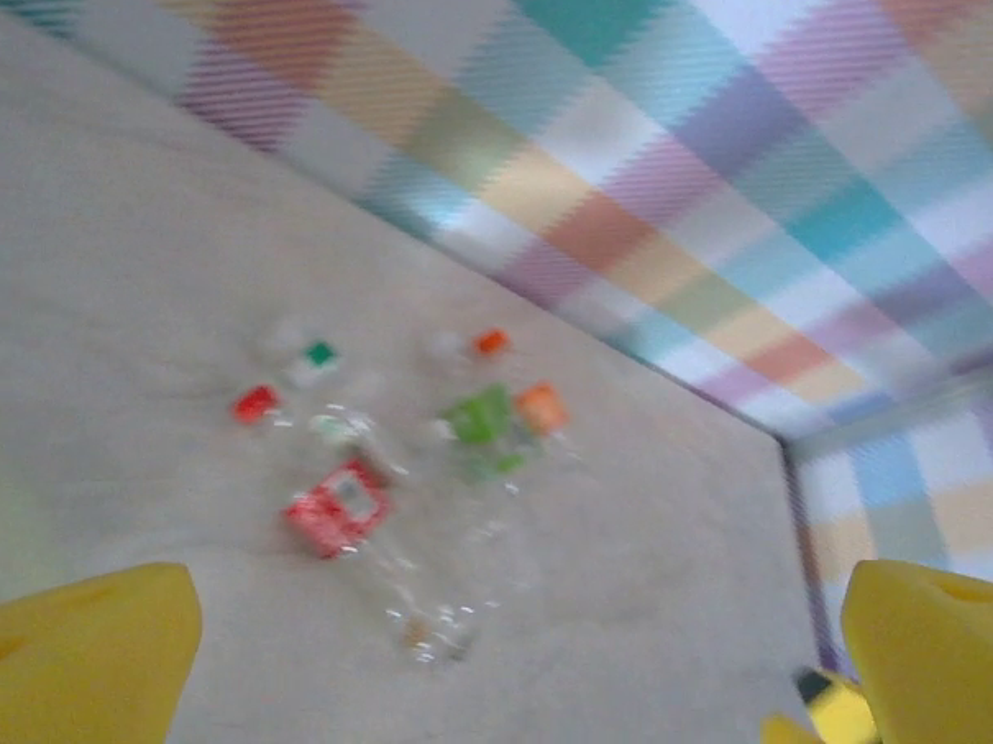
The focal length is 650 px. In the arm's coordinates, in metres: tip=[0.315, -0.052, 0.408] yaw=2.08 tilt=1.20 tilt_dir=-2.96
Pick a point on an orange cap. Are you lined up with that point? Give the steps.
Orange cap: at (258, 399)
Spot straight below the gripper: below the picture
Error right in the picture ≈ 0.045 m
Error up in the picture ≈ 0.212 m
Picture right, in the arm's axes = (cos(yaw), sin(yaw)) = (cos(2.08), sin(2.08)) = (-0.487, 0.873)
Picture up, in the arm's axes = (-sin(yaw), cos(yaw)) = (-0.873, -0.487)
Move = error right × picture right + error up × picture up = 0.045 × (-0.487, 0.873) + 0.212 × (-0.873, -0.487) = (-0.207, -0.064) m
Goal = tip + move = (0.315, -0.052) + (-0.207, -0.064) = (0.108, -0.116) m
Distance to move = √((-0.207)² + (-0.064)²) = 0.217 m
Lined up (within 0.02 m)? 0.217 ≥ 0.02, so no
